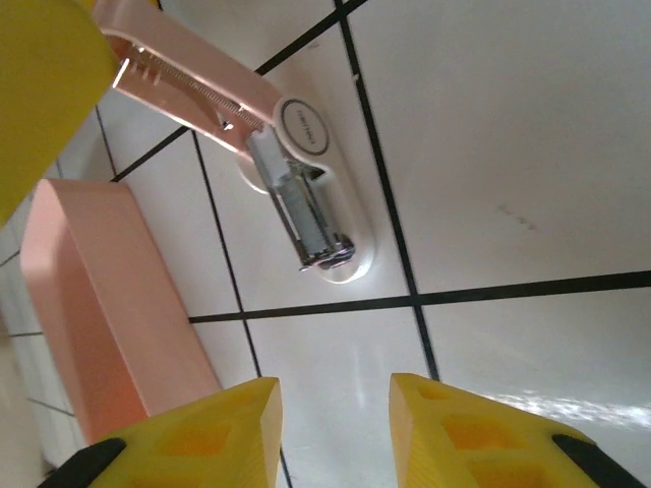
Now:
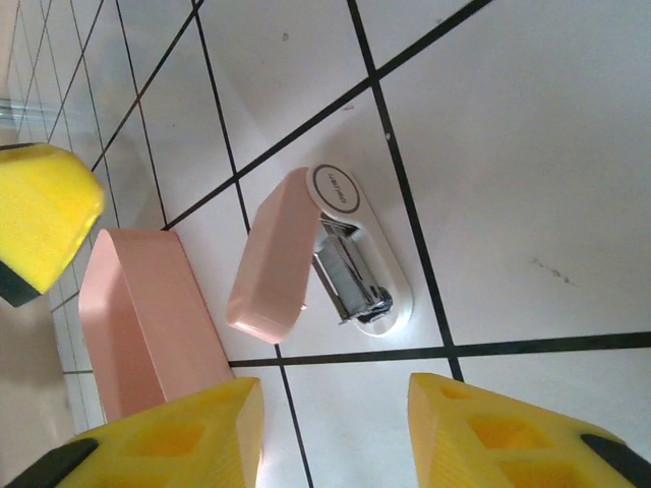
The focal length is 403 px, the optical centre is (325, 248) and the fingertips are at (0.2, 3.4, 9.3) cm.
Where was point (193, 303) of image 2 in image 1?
[149, 260]
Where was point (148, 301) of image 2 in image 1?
[99, 258]
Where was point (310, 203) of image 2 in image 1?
[277, 142]
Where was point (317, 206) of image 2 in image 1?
[284, 146]
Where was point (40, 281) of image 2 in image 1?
out of view
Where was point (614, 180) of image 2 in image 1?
[583, 127]
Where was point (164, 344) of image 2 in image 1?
[120, 302]
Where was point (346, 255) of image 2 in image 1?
[311, 198]
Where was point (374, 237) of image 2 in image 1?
[341, 182]
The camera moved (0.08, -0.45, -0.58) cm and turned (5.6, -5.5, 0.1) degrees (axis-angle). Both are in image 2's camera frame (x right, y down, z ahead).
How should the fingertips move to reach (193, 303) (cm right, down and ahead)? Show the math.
In image 1: (149, 260)
Lens distortion: small
Corrected for the turn = (149, 260) rotated by (-5.6, 5.5, -0.1) degrees = (192, 299)
Parallax in y = 299 − 303 = -4 px, too small to triangulate
Depth ≈ 25.2 cm
Right of the camera = (x − centre x) × depth ÷ focal length = (193 − 325) × 25.2 ÷ 403 = -8.3 cm
Down from the camera = (y − centre y) × depth ÷ focal length = (303 − 248) × 25.2 ÷ 403 = 3.4 cm
From the fingertips = (right, down, depth) − fingertips = (-8.3, 3.4, 25.2) − (0.2, 3.4, 9.3) = (-8.5, 0.0, 15.9) cm
Is that point where the fingertips would close? no
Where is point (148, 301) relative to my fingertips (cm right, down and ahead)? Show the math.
In image 1: (99, 258)
Lens distortion: small
Corrected for the turn = (99, 258) rotated by (-5.6, 5.5, -0.1) degrees = (146, 297)
Parallax in y = 297 − 301 = -4 px, too small to triangulate
Depth ≈ 23.1 cm
Right of the camera = (x − centre x) × depth ÷ focal length = (148 − 325) × 23.1 ÷ 403 = -10.1 cm
Down from the camera = (y − centre y) × depth ÷ focal length = (301 − 248) × 23.1 ÷ 403 = 3.0 cm
From the fingertips = (right, down, depth) − fingertips = (-10.1, 3.0, 23.1) − (0.2, 3.4, 9.3) = (-10.3, -0.4, 13.8) cm
Is that point where the fingertips would close? no
